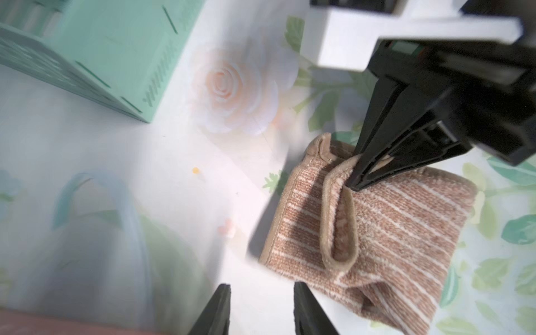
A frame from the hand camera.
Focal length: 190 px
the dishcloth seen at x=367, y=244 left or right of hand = right
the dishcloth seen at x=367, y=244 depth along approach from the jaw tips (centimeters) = 4.0
